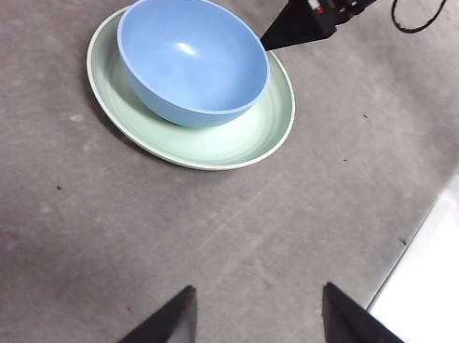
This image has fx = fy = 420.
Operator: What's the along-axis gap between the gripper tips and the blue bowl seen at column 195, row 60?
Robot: about 35.3 centimetres
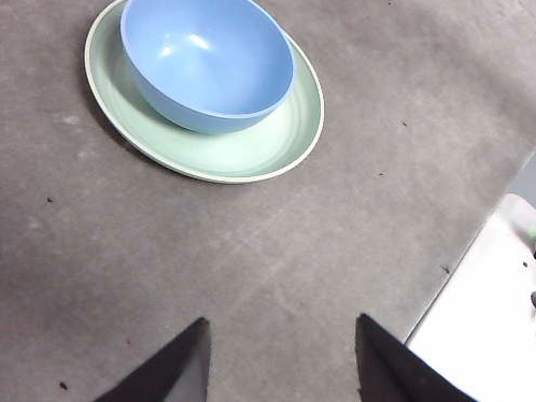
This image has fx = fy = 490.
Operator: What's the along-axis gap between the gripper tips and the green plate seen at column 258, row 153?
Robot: about 30.3 centimetres
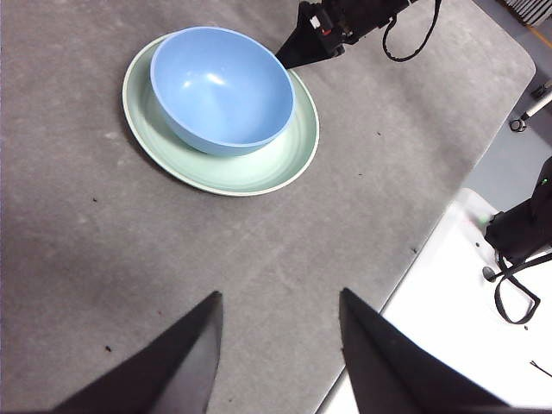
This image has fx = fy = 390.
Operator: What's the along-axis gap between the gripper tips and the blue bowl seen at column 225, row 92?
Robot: about 34.8 centimetres
